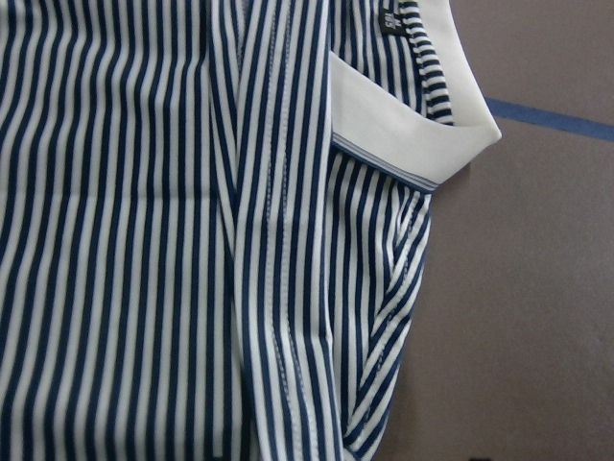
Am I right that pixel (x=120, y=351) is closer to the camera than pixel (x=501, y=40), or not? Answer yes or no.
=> Yes
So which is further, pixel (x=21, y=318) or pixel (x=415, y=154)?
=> It would be pixel (x=415, y=154).
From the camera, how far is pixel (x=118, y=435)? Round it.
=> 16 centimetres from the camera.
